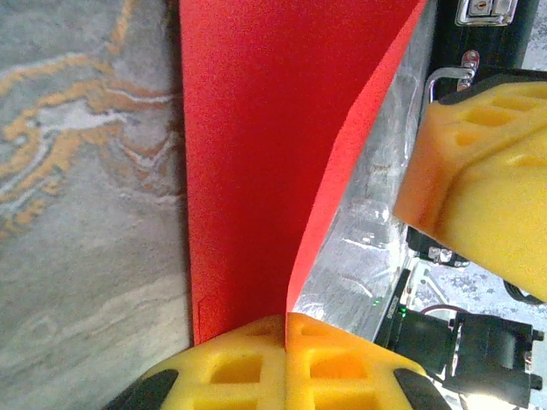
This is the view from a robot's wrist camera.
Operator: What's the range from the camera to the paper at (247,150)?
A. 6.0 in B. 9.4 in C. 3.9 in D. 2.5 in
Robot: D.
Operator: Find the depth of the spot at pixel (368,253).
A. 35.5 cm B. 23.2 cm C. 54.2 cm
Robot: B.
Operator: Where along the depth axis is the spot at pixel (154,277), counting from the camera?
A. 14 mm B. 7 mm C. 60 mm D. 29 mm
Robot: C.
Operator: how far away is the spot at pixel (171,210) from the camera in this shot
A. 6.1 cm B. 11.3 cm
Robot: A.
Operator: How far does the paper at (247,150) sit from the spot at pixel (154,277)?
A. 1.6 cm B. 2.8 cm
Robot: B.
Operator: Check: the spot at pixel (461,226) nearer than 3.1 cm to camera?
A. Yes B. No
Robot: B.
